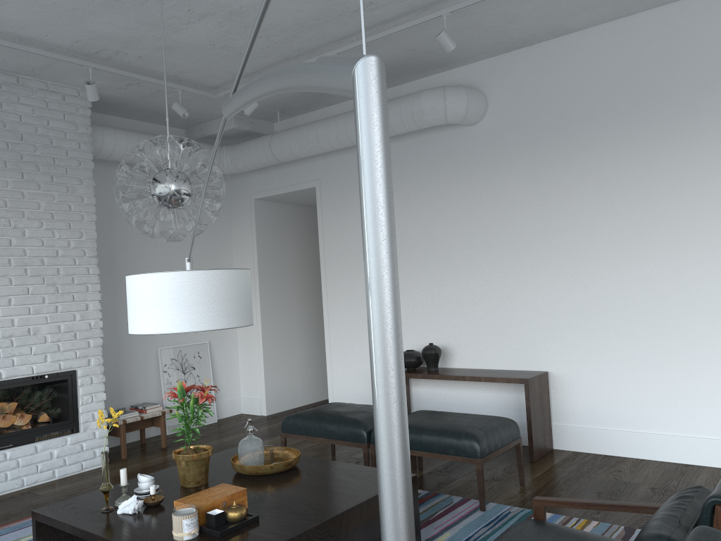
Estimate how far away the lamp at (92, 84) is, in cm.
467.0
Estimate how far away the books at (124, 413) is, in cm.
567.3
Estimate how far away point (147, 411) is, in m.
5.881
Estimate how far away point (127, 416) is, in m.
5.663
